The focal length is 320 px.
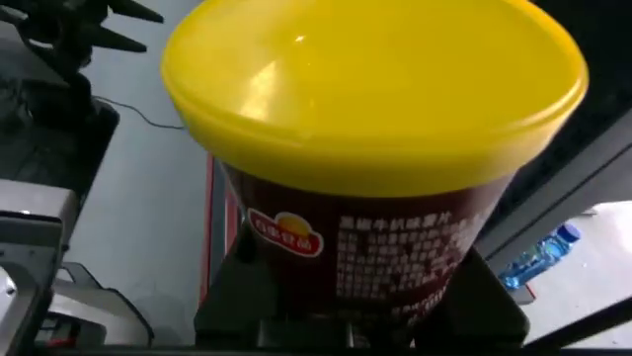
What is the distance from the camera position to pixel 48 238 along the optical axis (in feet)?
1.300

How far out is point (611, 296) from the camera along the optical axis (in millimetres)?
1560

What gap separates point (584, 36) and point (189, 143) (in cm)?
137.3

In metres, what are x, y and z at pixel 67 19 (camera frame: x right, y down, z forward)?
(-0.296, -0.190, 0.389)

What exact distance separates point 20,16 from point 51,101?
11.0 centimetres

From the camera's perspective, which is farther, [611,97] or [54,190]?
[54,190]

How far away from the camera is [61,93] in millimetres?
449

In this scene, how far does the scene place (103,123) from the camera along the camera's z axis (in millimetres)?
527

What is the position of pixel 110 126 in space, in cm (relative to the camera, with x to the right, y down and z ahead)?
(-33.8, -8.5, 53.6)

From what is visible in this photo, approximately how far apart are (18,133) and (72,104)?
0.083m

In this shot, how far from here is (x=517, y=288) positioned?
768 millimetres

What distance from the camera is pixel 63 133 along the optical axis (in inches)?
18.92

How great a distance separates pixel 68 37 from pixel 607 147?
0.624 metres

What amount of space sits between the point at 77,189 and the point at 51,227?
0.230ft

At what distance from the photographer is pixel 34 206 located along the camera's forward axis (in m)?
0.405

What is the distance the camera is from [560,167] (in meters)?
0.355

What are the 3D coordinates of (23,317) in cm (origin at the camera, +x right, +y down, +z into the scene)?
(-31.8, 15.4, 35.4)

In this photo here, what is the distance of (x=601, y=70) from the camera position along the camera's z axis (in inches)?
12.78

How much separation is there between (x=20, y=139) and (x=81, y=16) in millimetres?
200
